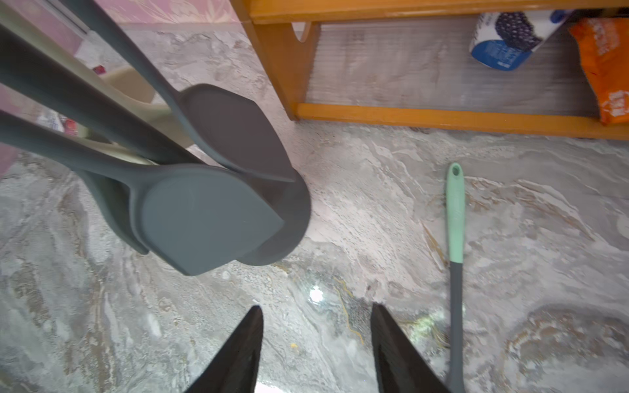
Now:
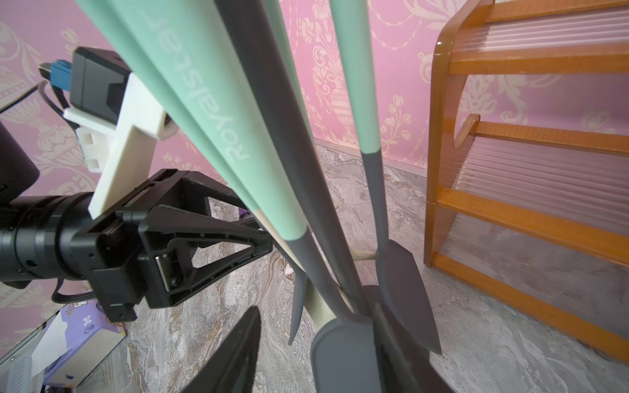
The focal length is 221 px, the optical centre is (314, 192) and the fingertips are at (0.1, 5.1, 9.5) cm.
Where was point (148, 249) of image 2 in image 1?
out of view
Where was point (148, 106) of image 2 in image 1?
out of view
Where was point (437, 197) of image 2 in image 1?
[249, 11]
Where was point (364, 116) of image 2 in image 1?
out of view
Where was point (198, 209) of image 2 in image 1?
out of view
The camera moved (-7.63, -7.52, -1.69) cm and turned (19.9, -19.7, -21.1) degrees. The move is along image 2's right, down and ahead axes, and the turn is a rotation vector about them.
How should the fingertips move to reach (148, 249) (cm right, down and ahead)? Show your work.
Match in image 1: out of view, so can't triangulate
Estimated depth ≈ 13.4 cm
Right of the camera ≈ -10.1 cm
Down from the camera ≈ 3.2 cm
From the fingertips = (right, down, depth) - fingertips = (-10.1, 3.2, 13.4) - (0.1, 5.1, 9.5) = (-10.2, -1.9, 3.9) cm
Between the fingers? no
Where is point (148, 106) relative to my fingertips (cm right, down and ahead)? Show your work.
Match in image 1: out of view, so can't triangulate
Estimated depth ≈ 12.3 cm
Right of the camera ≈ -9.3 cm
Down from the camera ≈ -4.5 cm
From the fingertips = (right, down, depth) - fingertips = (-9.3, -4.5, 12.3) - (0.1, 5.1, 9.5) = (-9.4, -9.6, 2.8) cm
Between the fingers? no
